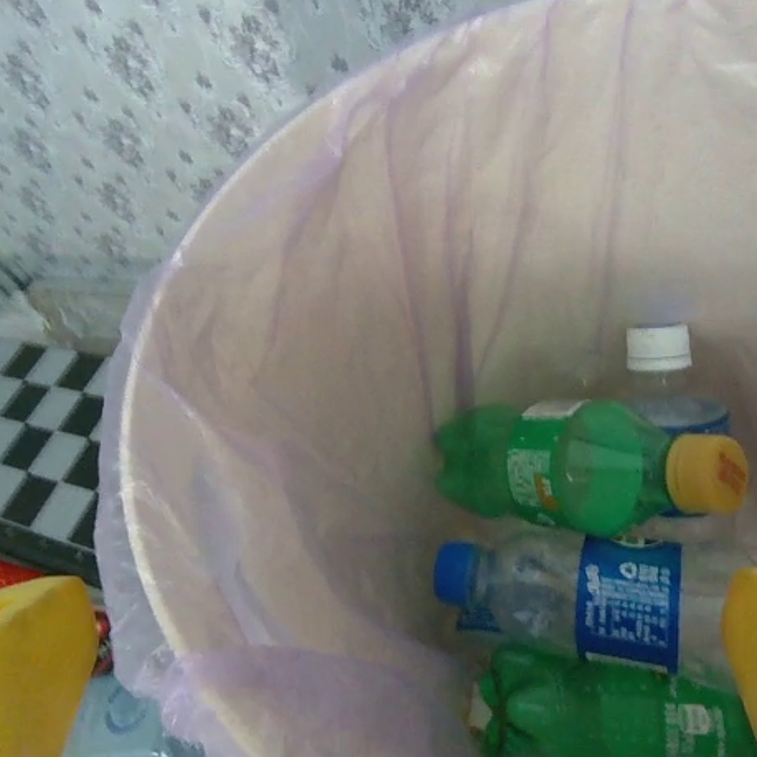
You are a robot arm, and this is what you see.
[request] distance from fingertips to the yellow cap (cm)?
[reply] 18.6 cm
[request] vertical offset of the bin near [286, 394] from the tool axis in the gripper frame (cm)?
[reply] down 4.3 cm
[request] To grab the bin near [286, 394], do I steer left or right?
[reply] left
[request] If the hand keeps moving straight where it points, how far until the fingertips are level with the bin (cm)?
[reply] 14.5 cm
